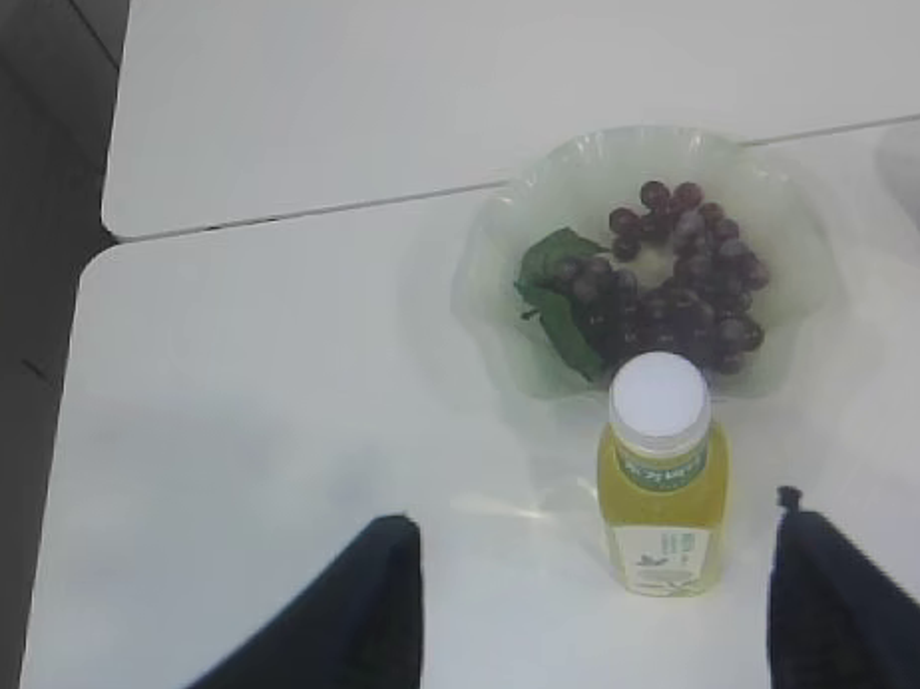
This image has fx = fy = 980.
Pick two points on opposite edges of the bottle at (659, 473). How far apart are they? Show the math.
Real span: about 5.8 cm
Edges: (598, 473), (727, 473)
Span in pixels = 727 - 598 = 129 px
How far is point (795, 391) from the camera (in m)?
0.61
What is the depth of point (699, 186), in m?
0.65
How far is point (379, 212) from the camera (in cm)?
70.8
